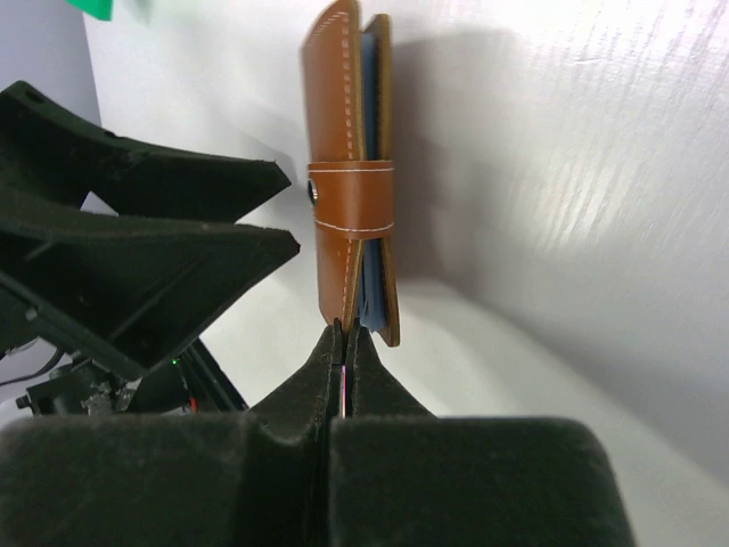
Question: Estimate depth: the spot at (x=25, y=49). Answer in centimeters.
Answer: About 49.8cm

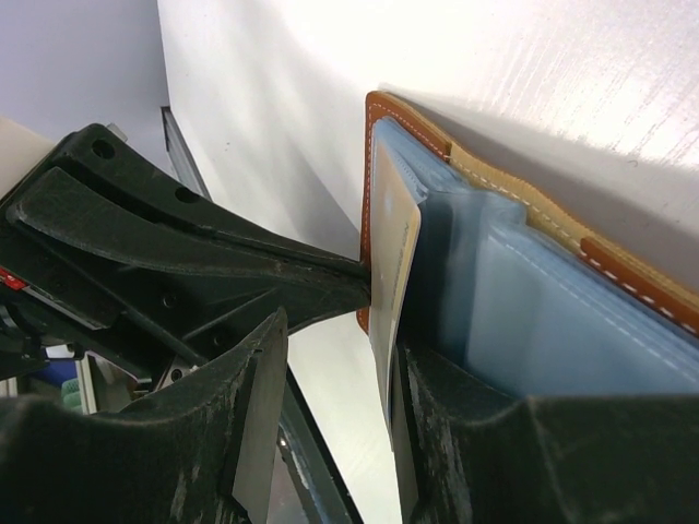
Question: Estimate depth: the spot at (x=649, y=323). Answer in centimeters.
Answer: About 7.1cm

